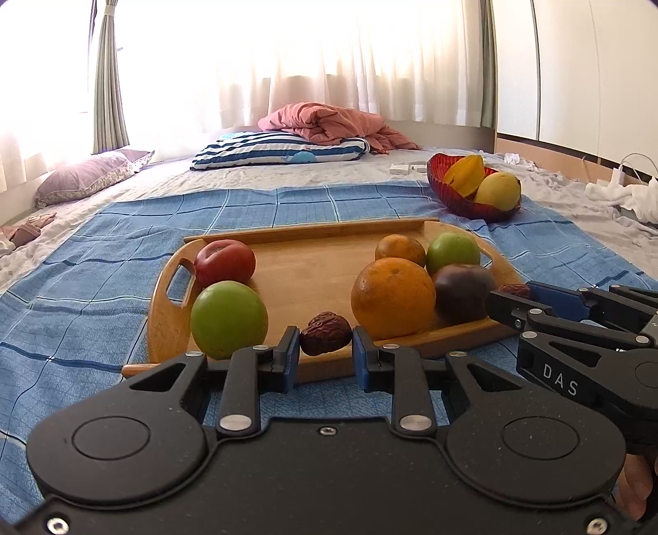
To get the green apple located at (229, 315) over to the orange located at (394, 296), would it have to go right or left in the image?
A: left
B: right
B
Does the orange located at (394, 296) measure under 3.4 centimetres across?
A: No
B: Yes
A
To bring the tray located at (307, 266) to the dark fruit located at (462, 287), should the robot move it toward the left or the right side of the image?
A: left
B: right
B
